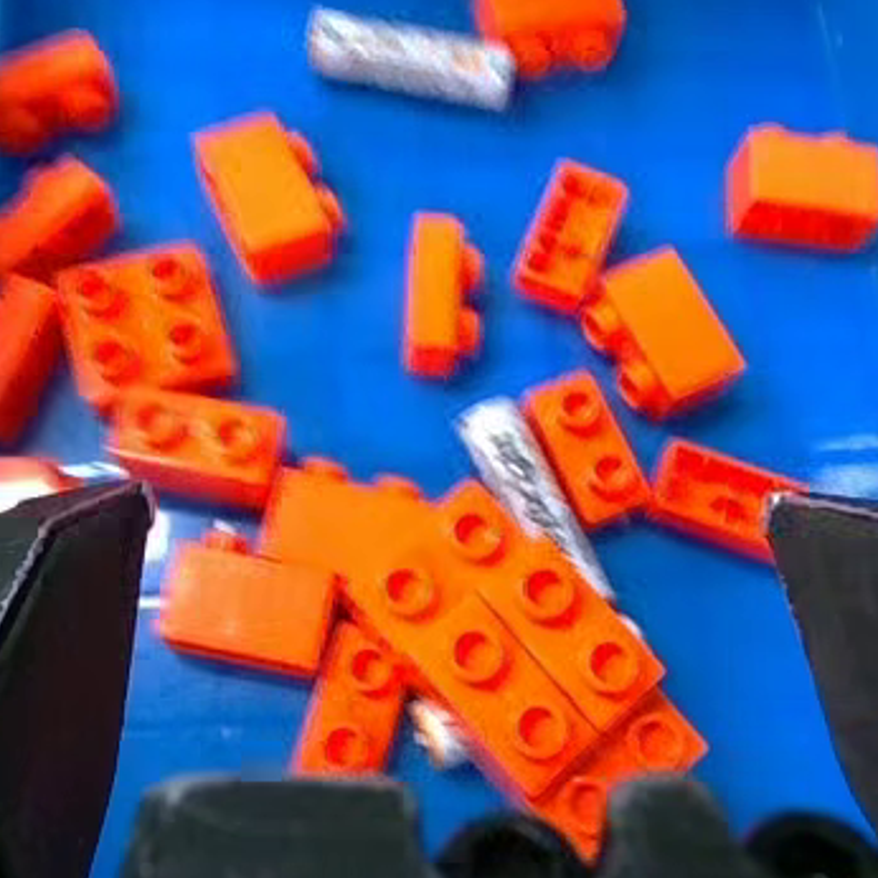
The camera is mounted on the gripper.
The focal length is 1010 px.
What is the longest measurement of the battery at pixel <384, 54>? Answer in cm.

4.8 centimetres

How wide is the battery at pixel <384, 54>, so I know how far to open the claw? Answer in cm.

1.4 centimetres

